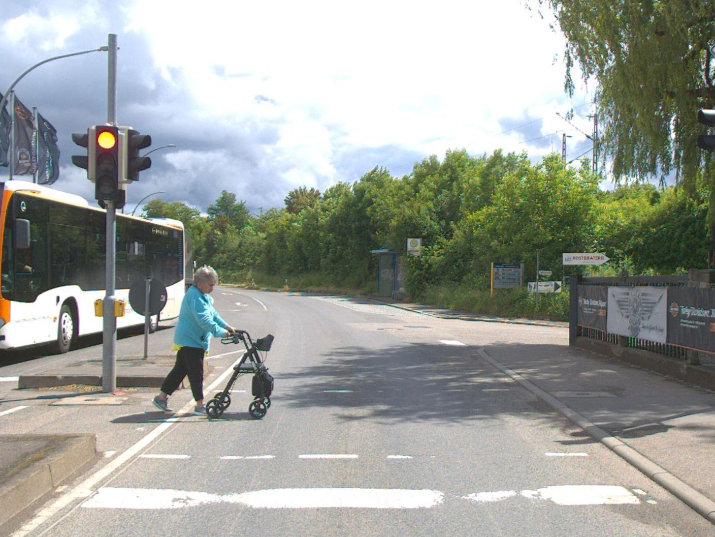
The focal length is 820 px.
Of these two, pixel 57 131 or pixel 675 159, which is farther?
pixel 57 131

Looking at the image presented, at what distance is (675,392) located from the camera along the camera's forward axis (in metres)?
9.84

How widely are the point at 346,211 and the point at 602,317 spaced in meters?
48.8

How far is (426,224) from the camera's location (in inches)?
1812

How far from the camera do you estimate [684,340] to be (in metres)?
11.2

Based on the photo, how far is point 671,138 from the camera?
63.1ft

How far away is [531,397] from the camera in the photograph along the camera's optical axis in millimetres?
10004

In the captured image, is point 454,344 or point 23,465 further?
point 454,344

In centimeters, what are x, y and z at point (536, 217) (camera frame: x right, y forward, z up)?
(778, 3528, 211)

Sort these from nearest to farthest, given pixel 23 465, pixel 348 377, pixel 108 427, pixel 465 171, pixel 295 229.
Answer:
pixel 23 465 → pixel 108 427 → pixel 348 377 → pixel 465 171 → pixel 295 229

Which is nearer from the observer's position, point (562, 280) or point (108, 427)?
point (108, 427)

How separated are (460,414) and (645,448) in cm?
250

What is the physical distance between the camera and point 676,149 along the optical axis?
19.1 meters

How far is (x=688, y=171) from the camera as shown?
2083 centimetres

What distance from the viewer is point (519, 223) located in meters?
37.0

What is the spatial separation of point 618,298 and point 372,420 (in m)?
7.37

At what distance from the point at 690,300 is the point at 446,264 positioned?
32.1 m

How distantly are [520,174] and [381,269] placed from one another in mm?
18334

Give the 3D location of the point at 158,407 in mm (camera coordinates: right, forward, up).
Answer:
(-2148, 9003, -1425)

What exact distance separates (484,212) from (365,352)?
70.9ft

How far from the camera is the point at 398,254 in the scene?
1862 inches

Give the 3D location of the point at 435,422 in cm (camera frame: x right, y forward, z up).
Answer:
(81, 849, -153)

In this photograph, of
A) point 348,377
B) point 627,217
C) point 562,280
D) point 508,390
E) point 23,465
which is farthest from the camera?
point 627,217
